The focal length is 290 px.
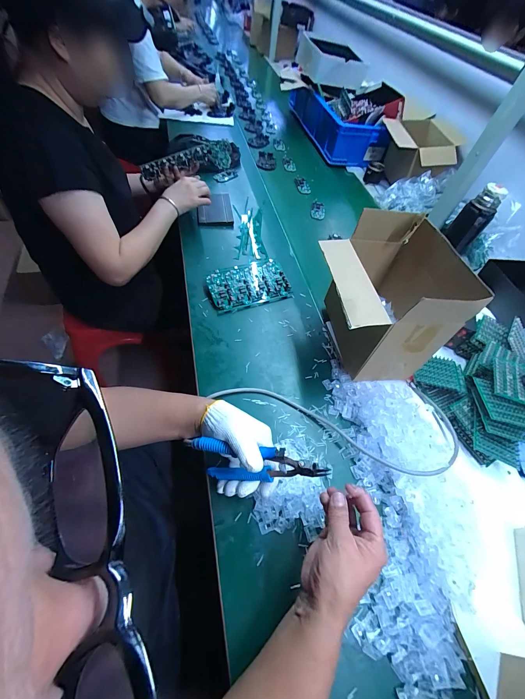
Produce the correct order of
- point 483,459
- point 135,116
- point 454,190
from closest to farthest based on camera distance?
point 483,459, point 454,190, point 135,116

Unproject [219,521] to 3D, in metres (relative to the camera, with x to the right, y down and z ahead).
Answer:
(-0.065, 0.256, 0.436)

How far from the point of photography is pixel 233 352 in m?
0.590

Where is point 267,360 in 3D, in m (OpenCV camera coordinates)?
(0.011, 0.022, 0.596)

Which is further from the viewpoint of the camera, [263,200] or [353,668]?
[263,200]

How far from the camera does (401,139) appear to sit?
113.2cm

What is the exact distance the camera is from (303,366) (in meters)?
0.602

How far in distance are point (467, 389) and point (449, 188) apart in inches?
23.16

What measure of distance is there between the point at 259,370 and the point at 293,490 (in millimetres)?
224

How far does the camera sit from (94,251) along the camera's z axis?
0.603 m

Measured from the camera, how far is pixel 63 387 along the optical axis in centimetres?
9.8

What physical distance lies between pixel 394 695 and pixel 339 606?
0.170 m

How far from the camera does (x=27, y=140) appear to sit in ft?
1.616

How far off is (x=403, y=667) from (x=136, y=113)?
161.4cm

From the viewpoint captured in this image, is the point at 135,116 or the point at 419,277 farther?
the point at 135,116

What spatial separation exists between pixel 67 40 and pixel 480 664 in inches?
42.55

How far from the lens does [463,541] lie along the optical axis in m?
0.414

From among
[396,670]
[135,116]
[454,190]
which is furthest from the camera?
[135,116]

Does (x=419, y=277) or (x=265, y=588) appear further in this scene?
(x=419, y=277)

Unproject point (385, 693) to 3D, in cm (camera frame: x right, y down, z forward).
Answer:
(14.7, 41.2, 35.1)

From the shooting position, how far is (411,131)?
1132mm

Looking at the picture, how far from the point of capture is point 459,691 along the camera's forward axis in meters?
0.355

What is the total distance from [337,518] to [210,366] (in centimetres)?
33.5
